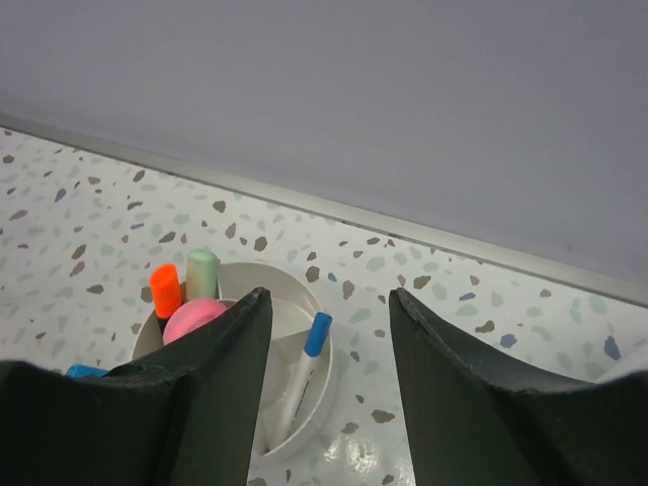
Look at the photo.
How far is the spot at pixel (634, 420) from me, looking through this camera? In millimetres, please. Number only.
34
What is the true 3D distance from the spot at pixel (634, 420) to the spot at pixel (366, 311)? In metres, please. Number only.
0.361
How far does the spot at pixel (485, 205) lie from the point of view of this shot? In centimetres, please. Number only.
40.2
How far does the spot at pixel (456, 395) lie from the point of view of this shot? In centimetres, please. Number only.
7.0
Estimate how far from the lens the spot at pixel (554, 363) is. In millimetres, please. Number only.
350
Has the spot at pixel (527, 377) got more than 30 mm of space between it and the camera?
yes
